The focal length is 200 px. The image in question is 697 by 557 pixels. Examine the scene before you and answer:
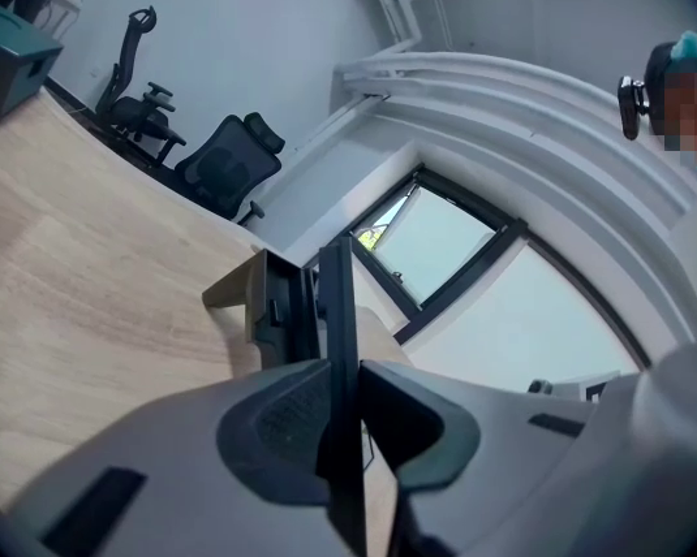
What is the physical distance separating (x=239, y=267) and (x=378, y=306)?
115.7 centimetres

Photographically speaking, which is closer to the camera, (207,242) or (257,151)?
(207,242)

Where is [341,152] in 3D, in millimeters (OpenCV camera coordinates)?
(-51, -1086, 1510)

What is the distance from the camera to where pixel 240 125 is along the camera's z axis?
950 mm

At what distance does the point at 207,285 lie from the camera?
0.178 metres

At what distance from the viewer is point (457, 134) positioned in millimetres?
1049

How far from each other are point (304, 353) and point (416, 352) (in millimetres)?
1092

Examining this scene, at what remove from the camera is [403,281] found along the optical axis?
147.8 centimetres

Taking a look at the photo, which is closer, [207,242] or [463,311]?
[207,242]

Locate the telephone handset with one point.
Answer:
(338,326)

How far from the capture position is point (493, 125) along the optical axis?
32.14 inches

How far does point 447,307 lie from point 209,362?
3.591ft

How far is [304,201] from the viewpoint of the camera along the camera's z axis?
1.474 m

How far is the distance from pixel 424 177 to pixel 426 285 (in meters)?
0.825

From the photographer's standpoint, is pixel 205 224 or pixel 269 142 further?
pixel 269 142

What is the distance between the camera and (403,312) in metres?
1.136

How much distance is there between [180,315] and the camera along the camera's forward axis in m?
0.129

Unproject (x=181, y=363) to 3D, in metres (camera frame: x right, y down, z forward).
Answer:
(-0.115, 0.061, 0.106)
